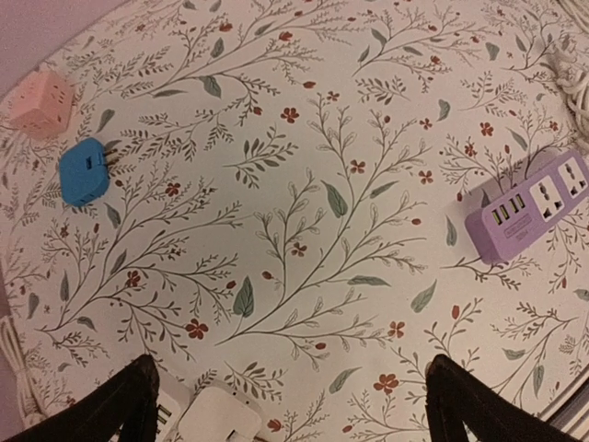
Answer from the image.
| the spot at <165, 343> distance from viewpoint | 0.24 m |
| the spot at <245, 294> distance from viewpoint | 0.25 m |
| the spot at <102, 78> distance from viewpoint | 0.32 m |
| the spot at <209, 429> distance from viewpoint | 0.21 m |
| the spot at <35, 172> distance from viewpoint | 0.30 m |
| the spot at <208, 178> distance from viewpoint | 0.27 m |
| the spot at <208, 178> ↔ the spot at <245, 294> distance | 0.11 m |
